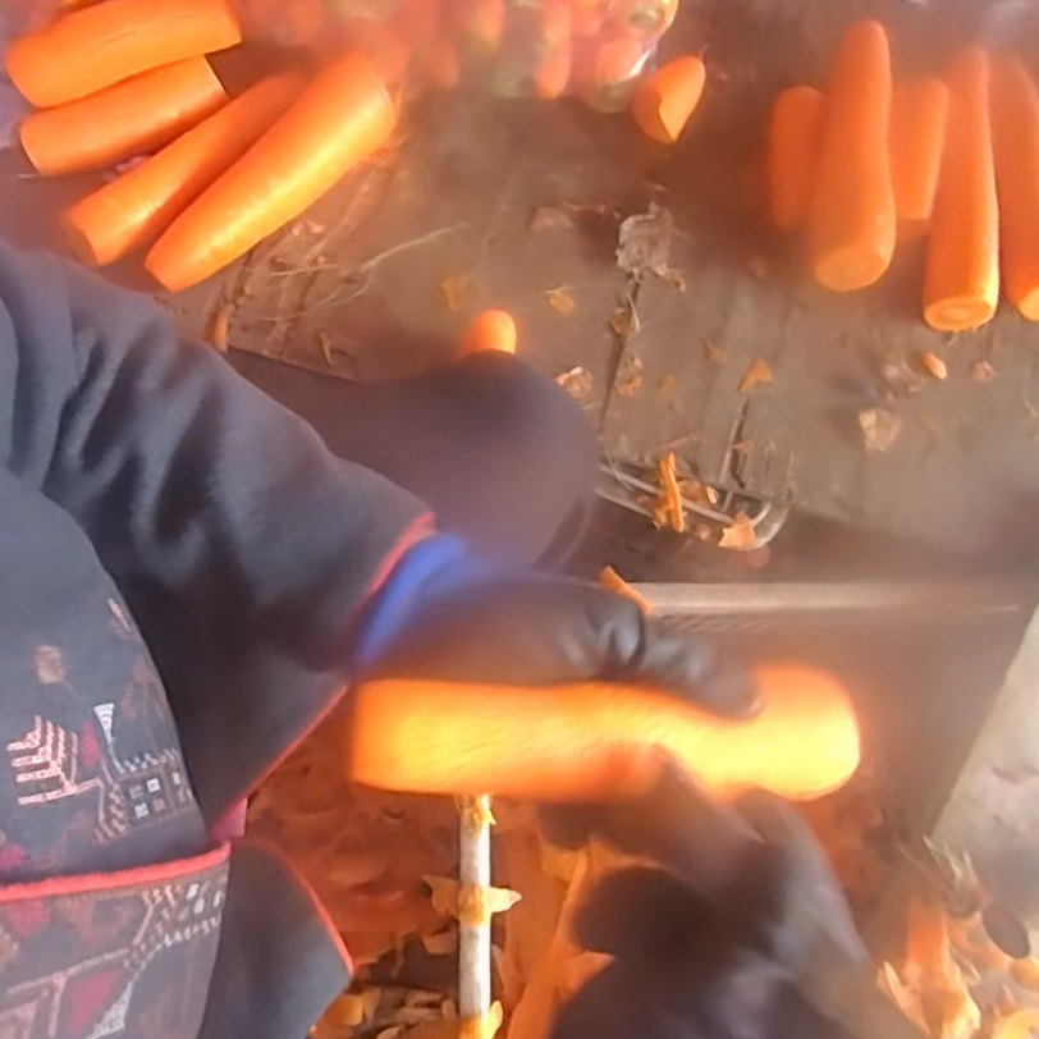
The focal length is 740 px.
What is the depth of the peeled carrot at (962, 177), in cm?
54.0
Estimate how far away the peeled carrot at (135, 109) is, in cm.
55.4
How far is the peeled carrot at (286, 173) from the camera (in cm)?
54.6
